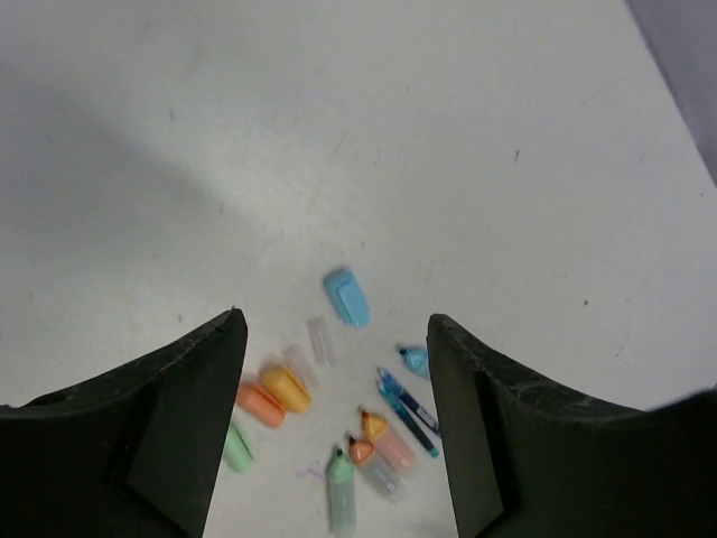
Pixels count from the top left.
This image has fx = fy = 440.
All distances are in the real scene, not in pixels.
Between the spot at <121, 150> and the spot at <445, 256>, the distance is 25.9 cm.
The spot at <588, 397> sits 8.1 cm from the camera.
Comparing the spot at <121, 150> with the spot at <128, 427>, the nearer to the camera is the spot at <128, 427>.
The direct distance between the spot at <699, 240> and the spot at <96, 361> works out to 66.3 cm.
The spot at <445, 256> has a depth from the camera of 38.5 cm.
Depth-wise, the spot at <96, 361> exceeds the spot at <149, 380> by 20.4 cm.
